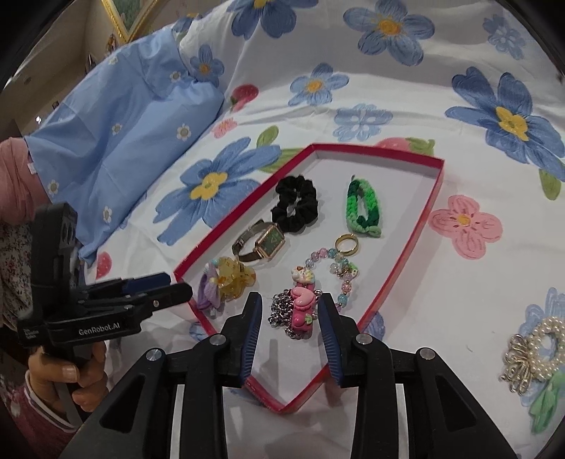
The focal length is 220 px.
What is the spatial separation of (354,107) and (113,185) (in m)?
0.616

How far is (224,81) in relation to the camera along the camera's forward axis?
1.721 feet

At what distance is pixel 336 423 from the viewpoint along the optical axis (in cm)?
10.6

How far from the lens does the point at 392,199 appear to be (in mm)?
218

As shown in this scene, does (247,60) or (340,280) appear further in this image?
(247,60)

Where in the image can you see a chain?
(281, 308)

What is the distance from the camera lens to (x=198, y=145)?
1.712 feet

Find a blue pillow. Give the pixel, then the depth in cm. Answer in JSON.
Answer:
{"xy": [117, 130], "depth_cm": 50.0}

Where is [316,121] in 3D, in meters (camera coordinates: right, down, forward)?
(0.057, -0.236, 0.377)

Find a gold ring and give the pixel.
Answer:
[346, 244]

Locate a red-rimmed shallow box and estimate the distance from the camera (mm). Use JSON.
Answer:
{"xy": [432, 197], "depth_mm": 173}

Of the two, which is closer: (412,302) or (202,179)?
(412,302)

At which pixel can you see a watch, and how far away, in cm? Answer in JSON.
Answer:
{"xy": [263, 243], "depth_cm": 22.4}

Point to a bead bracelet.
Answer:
(332, 268)

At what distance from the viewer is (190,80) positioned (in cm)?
55.4

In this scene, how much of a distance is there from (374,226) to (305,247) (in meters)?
0.073

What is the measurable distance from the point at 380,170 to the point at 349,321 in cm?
22.7

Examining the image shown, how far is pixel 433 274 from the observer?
5.92 inches

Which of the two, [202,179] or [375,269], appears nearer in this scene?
[375,269]

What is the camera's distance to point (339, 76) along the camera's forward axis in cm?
36.0

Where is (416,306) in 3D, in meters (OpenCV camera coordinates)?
(0.100, 0.049, 0.141)

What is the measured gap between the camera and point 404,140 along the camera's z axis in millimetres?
257

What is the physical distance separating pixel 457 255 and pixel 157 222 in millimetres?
476
